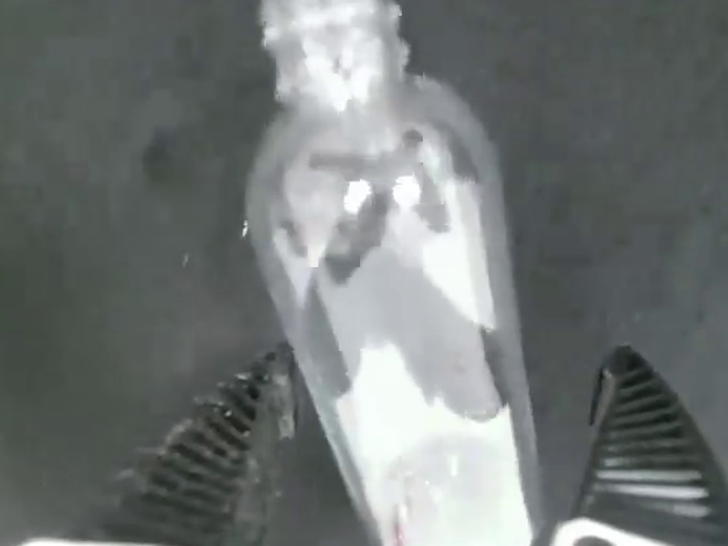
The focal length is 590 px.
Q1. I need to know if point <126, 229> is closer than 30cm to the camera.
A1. Yes

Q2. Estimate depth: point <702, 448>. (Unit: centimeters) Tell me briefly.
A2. The estimated depth of point <702, 448> from the camera is 9.1cm.

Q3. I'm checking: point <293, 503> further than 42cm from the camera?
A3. No

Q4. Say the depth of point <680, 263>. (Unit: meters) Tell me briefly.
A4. Point <680, 263> sits 0.150m from the camera.

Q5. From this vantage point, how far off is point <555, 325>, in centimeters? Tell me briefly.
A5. The estimated depth of point <555, 325> from the camera is 15.4cm.

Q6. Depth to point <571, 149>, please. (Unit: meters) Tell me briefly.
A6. The camera is separated from point <571, 149> by 0.130m.

